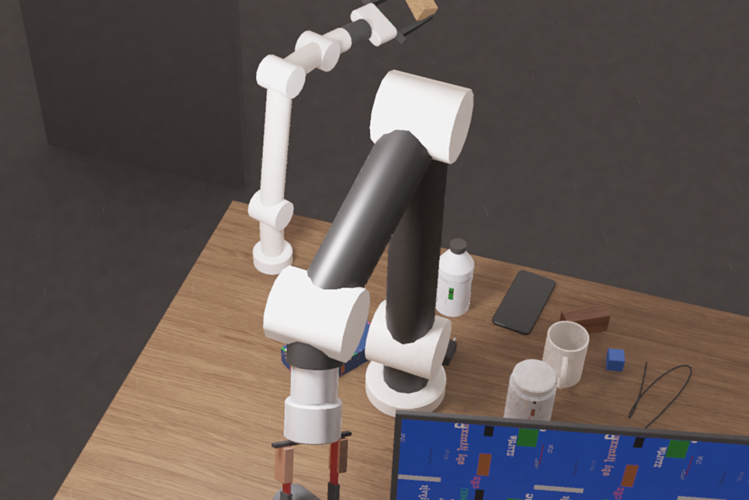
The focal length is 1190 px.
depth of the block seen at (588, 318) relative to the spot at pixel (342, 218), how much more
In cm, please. Around 54 cm.
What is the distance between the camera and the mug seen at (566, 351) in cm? Around 206 cm.
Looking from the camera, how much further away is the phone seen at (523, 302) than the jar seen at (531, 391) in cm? Around 32 cm.
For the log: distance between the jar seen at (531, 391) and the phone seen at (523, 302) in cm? Around 34 cm.
